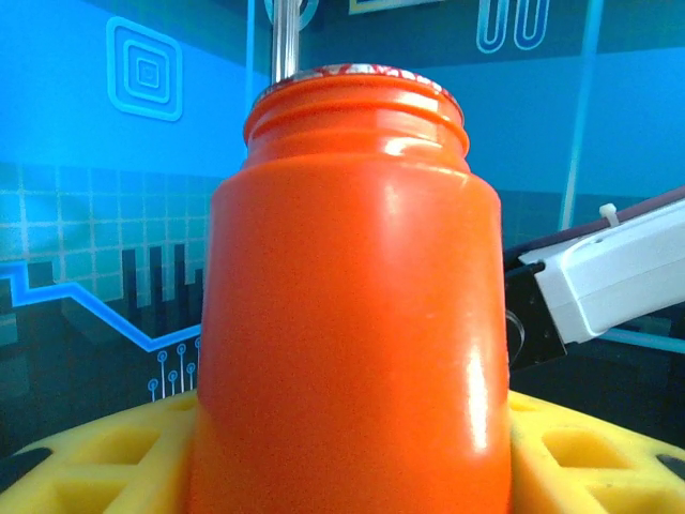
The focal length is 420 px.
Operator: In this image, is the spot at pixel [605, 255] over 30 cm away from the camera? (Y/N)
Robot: N
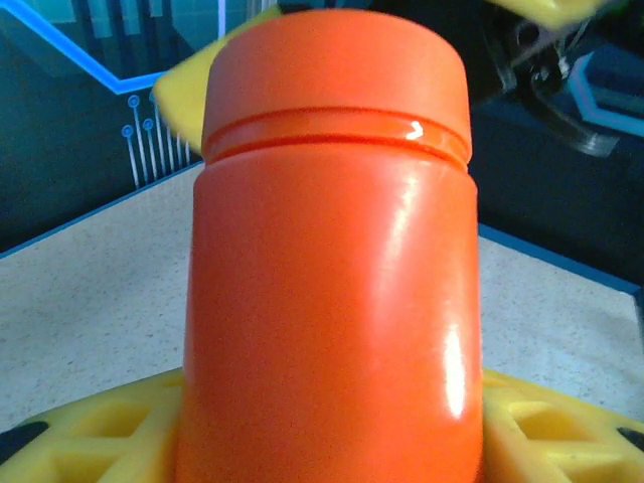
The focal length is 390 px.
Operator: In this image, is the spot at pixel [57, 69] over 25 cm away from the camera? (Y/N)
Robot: Y
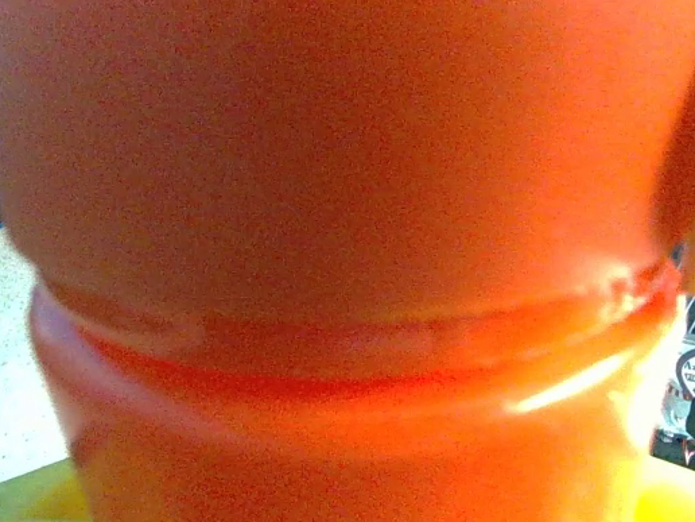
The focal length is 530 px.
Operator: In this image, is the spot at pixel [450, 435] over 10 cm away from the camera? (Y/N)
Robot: N
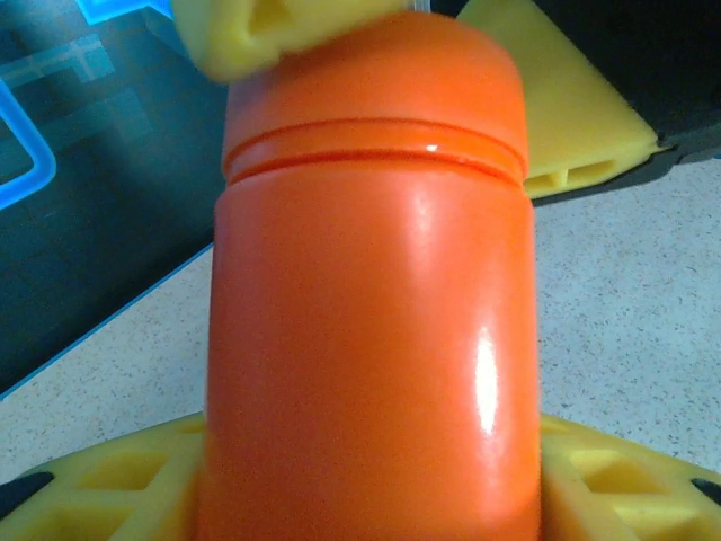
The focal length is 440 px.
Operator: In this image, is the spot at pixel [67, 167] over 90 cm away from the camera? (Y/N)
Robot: N
